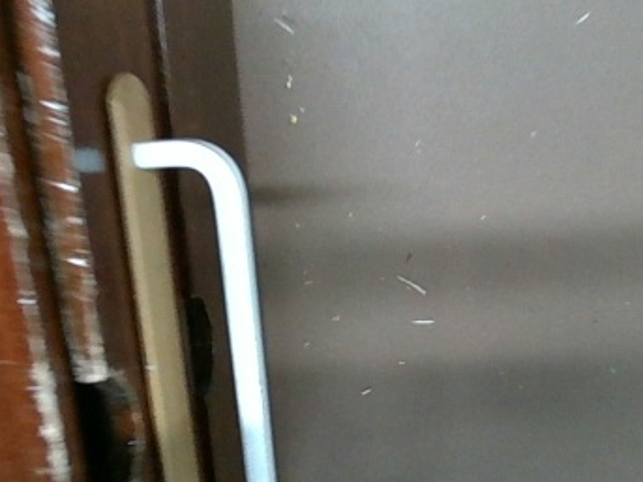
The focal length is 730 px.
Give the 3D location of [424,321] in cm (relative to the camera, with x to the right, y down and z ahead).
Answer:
(5.4, 4.3, 38.5)

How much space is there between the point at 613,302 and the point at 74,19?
29.6cm

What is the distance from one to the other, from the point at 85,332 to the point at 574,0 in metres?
0.274

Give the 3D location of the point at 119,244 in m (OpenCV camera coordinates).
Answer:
(-0.058, 0.001, 0.205)

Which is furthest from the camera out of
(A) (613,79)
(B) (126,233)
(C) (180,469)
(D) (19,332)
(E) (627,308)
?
(E) (627,308)

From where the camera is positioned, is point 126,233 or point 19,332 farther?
point 126,233

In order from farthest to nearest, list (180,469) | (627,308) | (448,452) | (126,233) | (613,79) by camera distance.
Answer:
(448,452)
(627,308)
(613,79)
(180,469)
(126,233)

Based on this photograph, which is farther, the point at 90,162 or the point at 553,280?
the point at 553,280

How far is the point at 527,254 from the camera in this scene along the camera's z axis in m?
0.372

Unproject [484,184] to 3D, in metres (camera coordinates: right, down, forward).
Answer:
(0.081, -0.028, 0.367)

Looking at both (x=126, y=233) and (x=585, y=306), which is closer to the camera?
(x=126, y=233)

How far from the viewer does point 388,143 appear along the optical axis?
367 mm

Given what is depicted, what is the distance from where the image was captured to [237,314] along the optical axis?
0.233 m

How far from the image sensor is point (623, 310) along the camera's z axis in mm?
373

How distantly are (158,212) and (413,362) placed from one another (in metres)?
0.206

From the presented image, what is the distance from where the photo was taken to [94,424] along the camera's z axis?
7.66 inches

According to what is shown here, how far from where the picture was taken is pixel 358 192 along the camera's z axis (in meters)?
0.374

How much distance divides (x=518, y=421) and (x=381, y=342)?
0.085 m

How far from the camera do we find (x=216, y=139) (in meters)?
0.316

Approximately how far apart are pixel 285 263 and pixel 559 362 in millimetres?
153

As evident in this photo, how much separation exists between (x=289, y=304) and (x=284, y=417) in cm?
6.7

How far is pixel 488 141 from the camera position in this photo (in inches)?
14.26

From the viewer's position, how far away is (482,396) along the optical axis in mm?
391
